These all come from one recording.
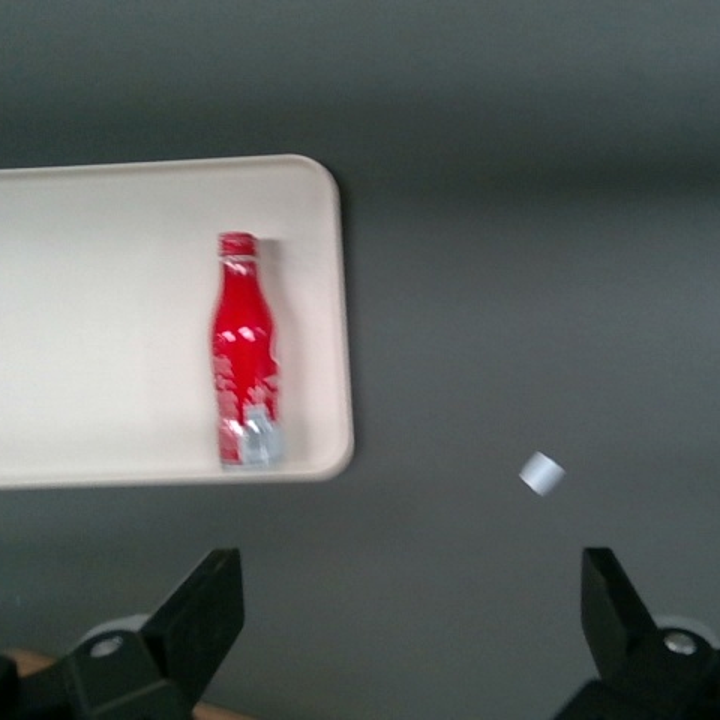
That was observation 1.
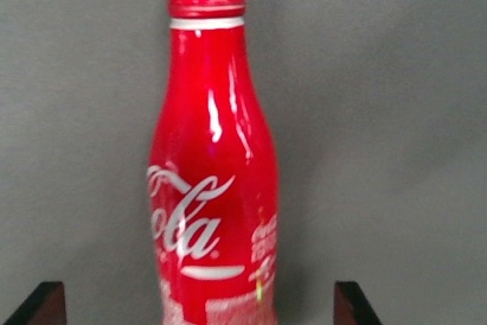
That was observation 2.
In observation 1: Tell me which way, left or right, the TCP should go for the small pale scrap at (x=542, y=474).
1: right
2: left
1
